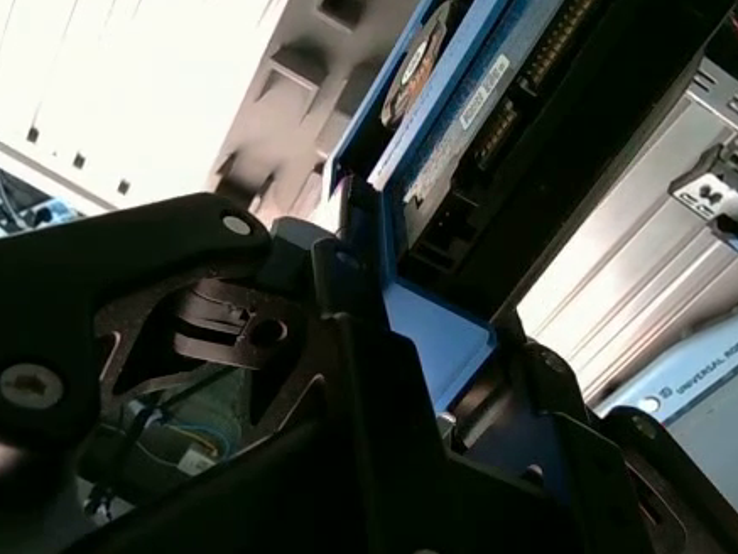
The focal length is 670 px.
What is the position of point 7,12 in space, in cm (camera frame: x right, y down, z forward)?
(-26.4, -19.3, 48.9)

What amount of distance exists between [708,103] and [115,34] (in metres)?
0.399

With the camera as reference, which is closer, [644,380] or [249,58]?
[249,58]

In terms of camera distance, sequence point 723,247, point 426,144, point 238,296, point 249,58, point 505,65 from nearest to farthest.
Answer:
1. point 238,296
2. point 505,65
3. point 426,144
4. point 249,58
5. point 723,247

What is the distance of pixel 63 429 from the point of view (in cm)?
6.6

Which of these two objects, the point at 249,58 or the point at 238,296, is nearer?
the point at 238,296

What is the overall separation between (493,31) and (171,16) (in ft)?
1.325

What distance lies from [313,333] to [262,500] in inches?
1.35

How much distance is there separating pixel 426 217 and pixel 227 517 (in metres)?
0.078

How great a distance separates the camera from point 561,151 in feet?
0.408

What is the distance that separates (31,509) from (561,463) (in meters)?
0.068

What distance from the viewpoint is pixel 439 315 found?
128 mm

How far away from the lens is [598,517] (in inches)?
3.44

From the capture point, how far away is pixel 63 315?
3.07 inches

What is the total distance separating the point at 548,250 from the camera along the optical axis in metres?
0.131

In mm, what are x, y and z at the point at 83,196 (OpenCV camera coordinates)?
(-239, -67, 559)

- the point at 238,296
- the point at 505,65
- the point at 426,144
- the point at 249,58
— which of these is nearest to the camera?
the point at 238,296

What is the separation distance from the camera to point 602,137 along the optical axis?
123 millimetres

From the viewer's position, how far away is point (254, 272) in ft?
0.353

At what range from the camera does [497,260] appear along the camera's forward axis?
0.131 meters

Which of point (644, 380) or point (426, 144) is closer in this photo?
point (426, 144)

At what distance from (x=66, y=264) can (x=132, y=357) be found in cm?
2.1

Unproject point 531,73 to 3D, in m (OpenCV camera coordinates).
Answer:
(0.030, -0.037, 0.124)
